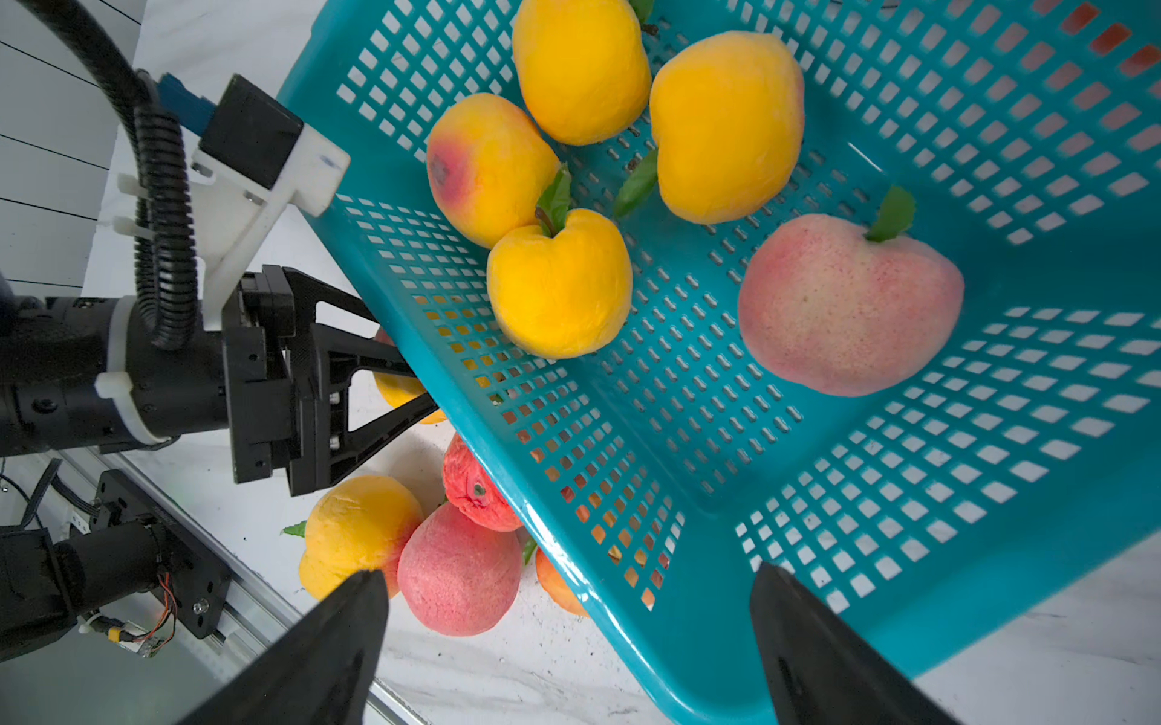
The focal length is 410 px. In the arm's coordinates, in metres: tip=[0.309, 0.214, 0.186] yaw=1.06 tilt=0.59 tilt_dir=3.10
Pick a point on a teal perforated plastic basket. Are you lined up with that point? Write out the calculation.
Teal perforated plastic basket: at (690, 439)
Where the gripper would land: (643, 473)
Gap right in the image ≈ 0.025 m
Gap up in the image ≈ 0.016 m
Image right, in the arm's axes = (cos(yaw), sin(yaw)) = (cos(1.06), sin(1.06)) = (0.489, 0.872)
Image up, in the arm's axes = (-sin(yaw), cos(yaw)) = (-0.872, 0.489)
Move = gap right × image right + gap up × image up = 0.025 × (0.489, 0.872) + 0.016 × (-0.872, 0.489) = (-0.002, 0.030) m
New position = tip + move = (0.309, 0.214) + (-0.002, 0.030) = (0.307, 0.244) m
Distance to move = √((-0.002)² + 0.030²) = 0.030 m
Lined up (within 0.02 m)? 0.030 ≥ 0.02, so no
